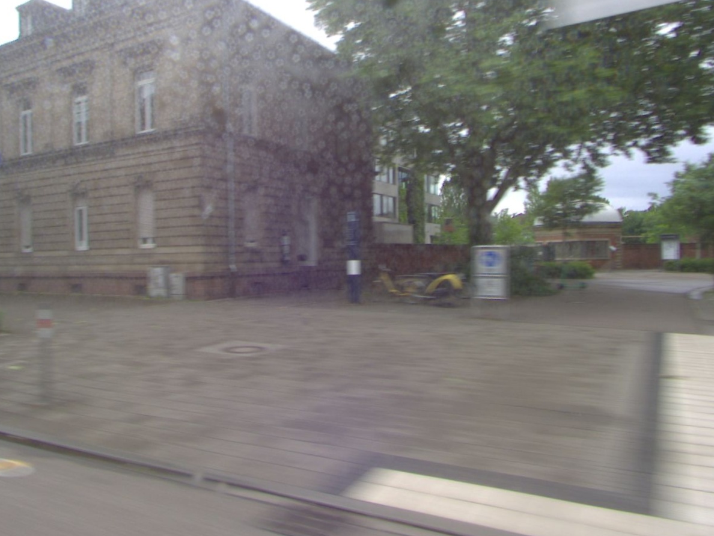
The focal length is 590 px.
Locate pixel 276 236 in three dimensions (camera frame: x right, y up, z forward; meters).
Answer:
(-3.10, 1.15, 22.12)

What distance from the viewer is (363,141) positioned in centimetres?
2902

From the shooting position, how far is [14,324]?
12917 mm

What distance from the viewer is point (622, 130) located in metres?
27.5

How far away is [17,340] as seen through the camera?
1050 centimetres

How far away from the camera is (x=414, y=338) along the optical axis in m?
11.5

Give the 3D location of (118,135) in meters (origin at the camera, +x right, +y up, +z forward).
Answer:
(-8.56, 4.58, 20.32)

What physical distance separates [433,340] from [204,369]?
4.65 meters

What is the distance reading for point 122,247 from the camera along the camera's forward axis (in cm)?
2013

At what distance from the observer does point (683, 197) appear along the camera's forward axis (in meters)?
44.3

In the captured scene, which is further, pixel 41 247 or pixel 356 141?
pixel 356 141

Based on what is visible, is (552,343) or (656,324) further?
(656,324)

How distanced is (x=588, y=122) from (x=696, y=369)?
8.88 meters

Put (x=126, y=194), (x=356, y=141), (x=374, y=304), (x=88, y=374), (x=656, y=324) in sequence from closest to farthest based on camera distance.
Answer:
(x=88, y=374), (x=656, y=324), (x=374, y=304), (x=126, y=194), (x=356, y=141)

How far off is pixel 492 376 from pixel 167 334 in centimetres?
651

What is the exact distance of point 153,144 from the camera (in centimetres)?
1935

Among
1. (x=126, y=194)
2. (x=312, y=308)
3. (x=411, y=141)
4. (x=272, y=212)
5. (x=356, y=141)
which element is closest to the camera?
(x=312, y=308)

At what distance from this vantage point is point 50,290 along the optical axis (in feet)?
71.8

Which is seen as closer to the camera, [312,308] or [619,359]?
[619,359]

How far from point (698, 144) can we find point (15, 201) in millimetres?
26900

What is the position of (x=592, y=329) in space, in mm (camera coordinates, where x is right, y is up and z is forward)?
(5044, -1271, 13509)

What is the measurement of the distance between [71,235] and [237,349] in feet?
48.0

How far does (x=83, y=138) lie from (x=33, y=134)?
2434mm
